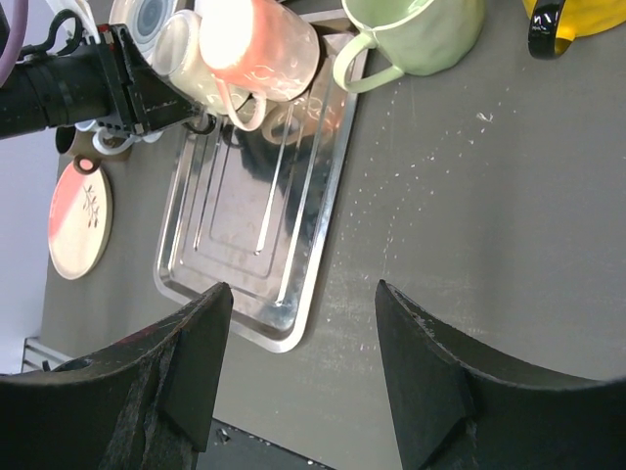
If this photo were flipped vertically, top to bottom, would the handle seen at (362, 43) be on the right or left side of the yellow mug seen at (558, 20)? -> left
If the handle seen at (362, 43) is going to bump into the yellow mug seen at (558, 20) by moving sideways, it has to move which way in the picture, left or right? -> right
